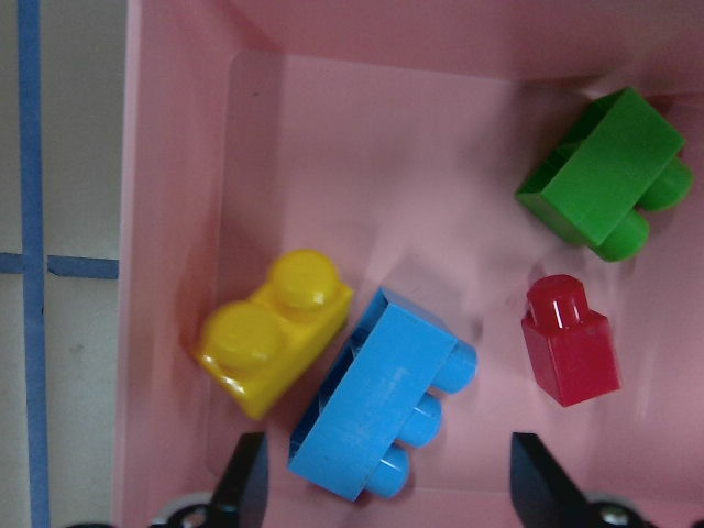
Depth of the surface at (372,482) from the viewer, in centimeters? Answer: about 24.8 cm
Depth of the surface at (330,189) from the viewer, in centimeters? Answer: about 25.5 cm
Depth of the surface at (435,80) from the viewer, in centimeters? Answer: about 25.0 cm
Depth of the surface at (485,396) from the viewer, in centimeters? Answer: about 27.7 cm
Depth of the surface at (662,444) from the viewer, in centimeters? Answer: about 28.7 cm
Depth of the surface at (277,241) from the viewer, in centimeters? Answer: about 25.7 cm
